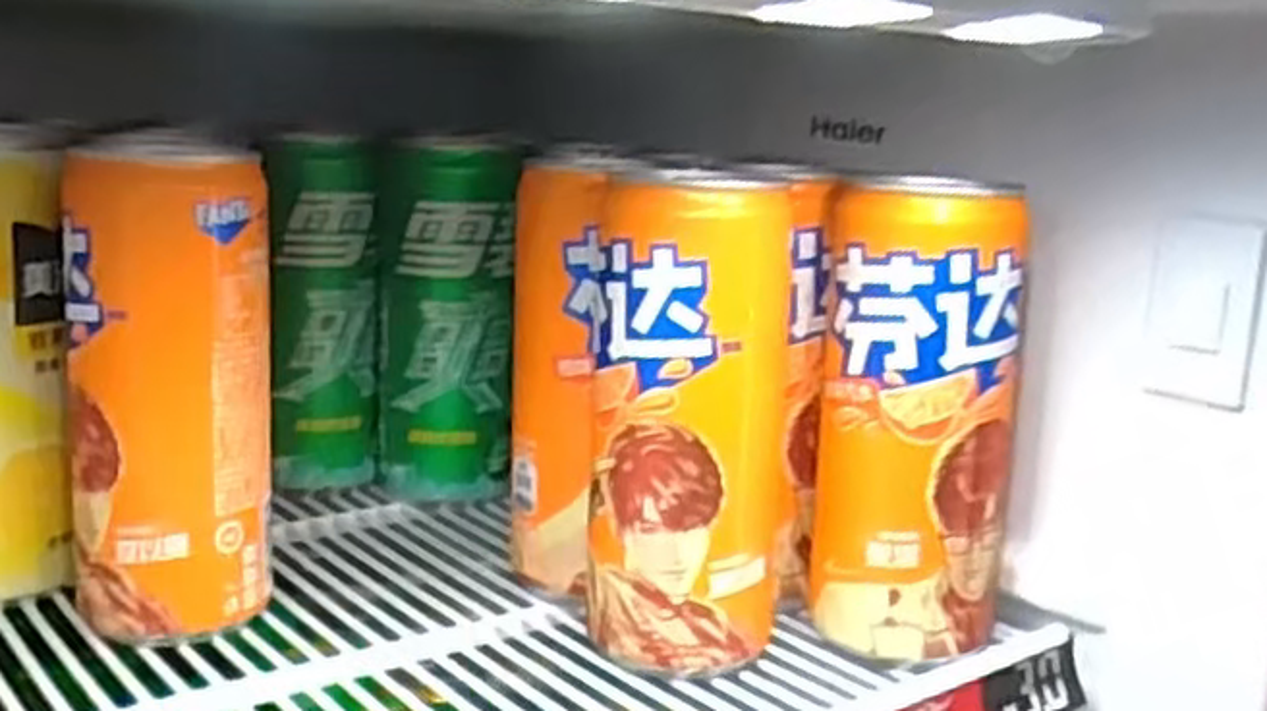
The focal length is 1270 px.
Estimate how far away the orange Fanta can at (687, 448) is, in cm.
38.0
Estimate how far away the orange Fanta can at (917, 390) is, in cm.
39.4
